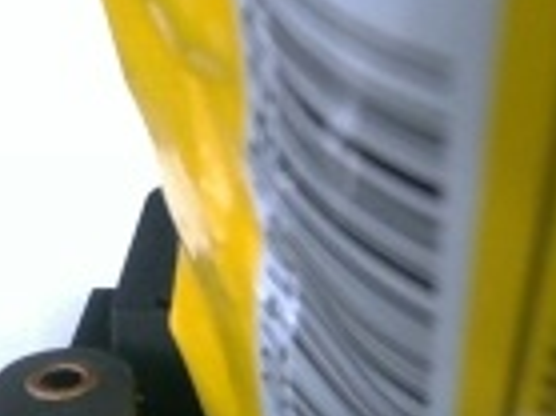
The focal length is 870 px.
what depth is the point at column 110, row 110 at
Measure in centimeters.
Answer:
About 30 centimeters from the camera.
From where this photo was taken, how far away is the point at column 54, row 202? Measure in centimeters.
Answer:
Somewhere near 28 centimeters.
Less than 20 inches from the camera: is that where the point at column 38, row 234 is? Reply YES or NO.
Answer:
YES
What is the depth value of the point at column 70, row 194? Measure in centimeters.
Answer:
28 centimeters, roughly.
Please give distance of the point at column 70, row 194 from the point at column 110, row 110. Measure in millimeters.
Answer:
approx 37 millimeters
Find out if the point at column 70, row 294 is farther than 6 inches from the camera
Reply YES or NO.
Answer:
YES
